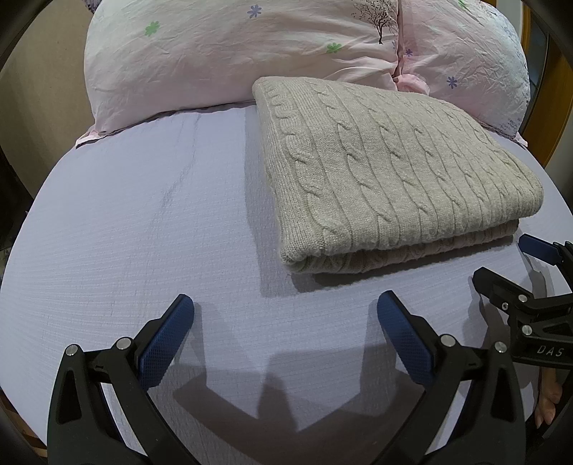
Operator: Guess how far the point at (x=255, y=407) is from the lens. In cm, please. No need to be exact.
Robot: 8 cm or so.
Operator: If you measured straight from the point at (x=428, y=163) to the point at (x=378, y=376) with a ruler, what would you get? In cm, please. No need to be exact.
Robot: They're about 13 cm apart.
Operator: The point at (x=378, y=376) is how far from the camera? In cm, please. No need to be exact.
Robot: Around 9 cm.
